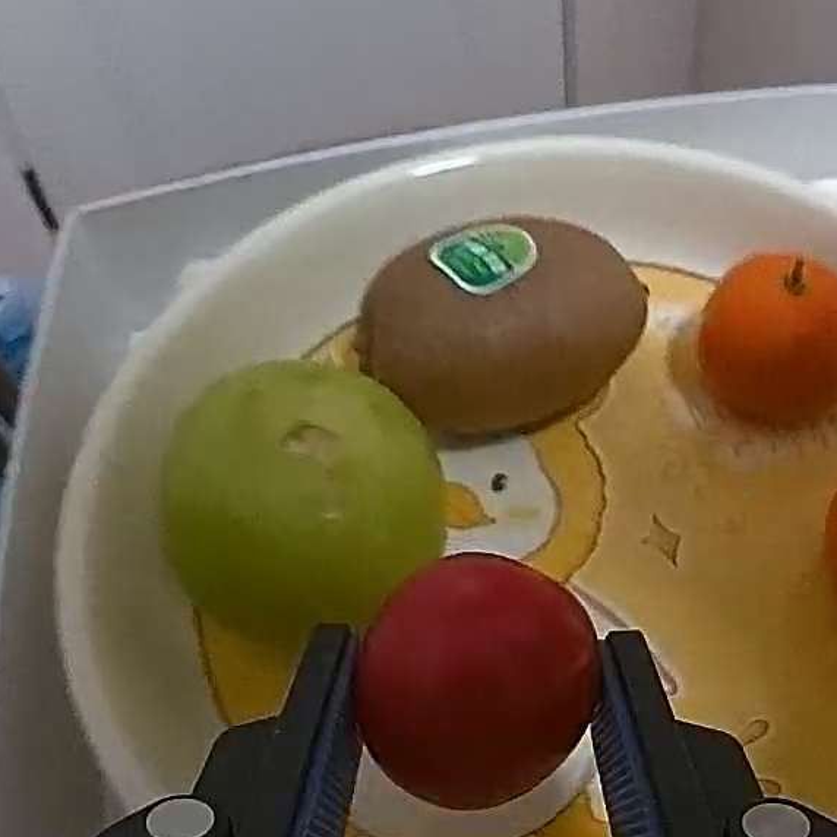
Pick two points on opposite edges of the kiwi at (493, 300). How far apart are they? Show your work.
True size: about 4.4 cm
Opposite edges: (468, 224), (535, 426)
Apparent size = sqrt((535 - 468)^2 + (426 - 224)^2) = 213 px
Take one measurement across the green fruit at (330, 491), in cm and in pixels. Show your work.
True size: about 4.8 cm
Opposite edges: (160, 534), (440, 464)
Apparent size = sqrt((440 - 160)^2 + (534 - 464)^2) = 289 px
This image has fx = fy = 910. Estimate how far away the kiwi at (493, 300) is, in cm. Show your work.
Distance = focal length * true size / apparent size = 910 * 4.4 / 213 = 18.8 cm
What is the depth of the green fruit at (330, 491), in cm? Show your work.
Distance = focal length * true size / apparent size = 910 * 4.8 / 289 = 15.1 cm
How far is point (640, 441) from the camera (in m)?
0.197
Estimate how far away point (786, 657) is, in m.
0.163
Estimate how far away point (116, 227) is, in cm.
21.7
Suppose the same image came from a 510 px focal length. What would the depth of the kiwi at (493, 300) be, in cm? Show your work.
Distance = focal length * true size / apparent size = 510 * 4.4 / 213 = 10.5 cm
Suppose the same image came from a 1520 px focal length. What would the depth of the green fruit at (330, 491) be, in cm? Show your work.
Distance = focal length * true size / apparent size = 1520 * 4.8 / 289 = 25.2 cm
